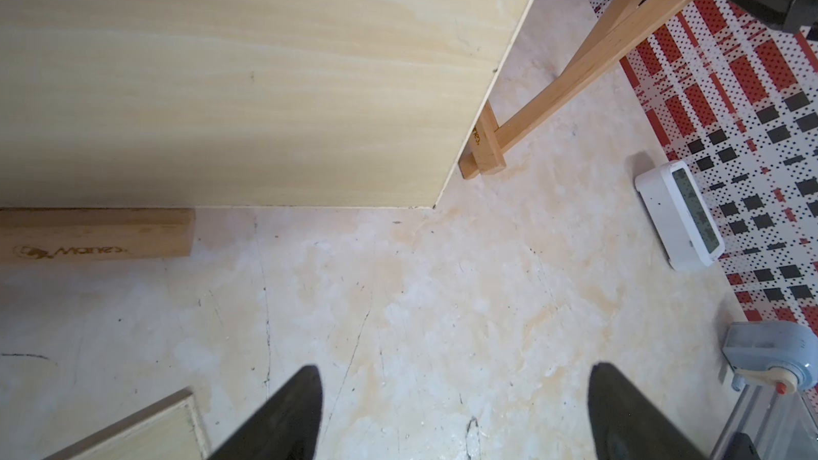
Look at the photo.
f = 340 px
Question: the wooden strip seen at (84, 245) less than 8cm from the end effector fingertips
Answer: no

